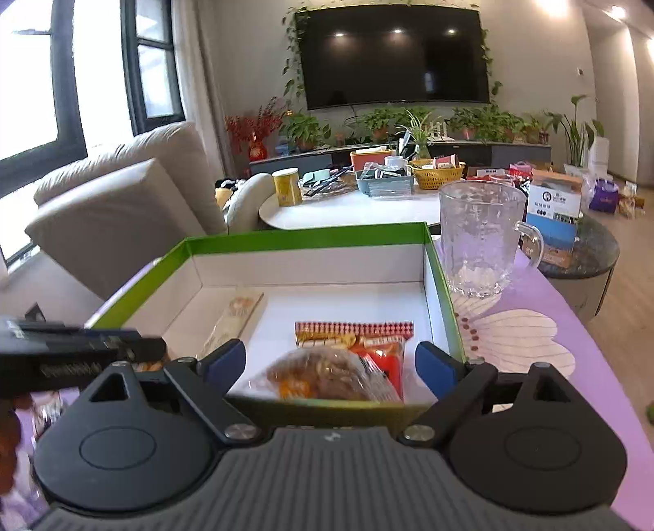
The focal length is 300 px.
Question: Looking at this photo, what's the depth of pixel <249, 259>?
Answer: 331 millimeters

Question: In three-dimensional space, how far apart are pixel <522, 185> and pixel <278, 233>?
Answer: 849 millimeters

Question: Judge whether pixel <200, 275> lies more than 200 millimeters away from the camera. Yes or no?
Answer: Yes

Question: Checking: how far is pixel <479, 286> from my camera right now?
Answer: 268 millimeters

